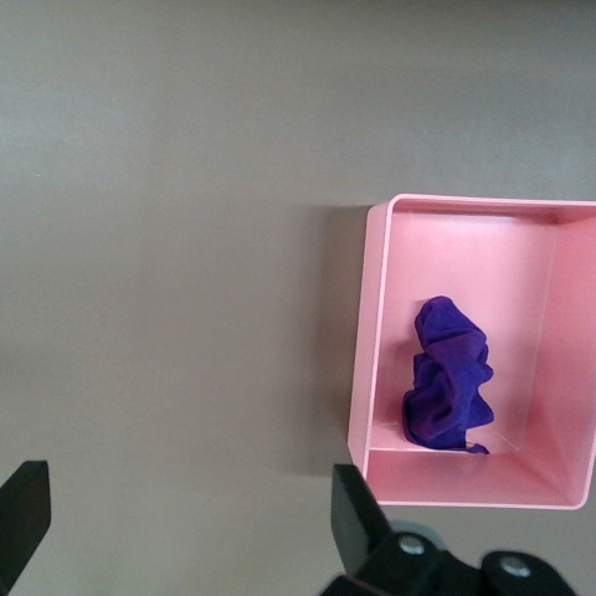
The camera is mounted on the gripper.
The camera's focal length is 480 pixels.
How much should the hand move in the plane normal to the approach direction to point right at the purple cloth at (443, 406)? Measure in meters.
right by 0.245m, down by 0.094m
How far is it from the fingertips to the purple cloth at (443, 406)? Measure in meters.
0.428m
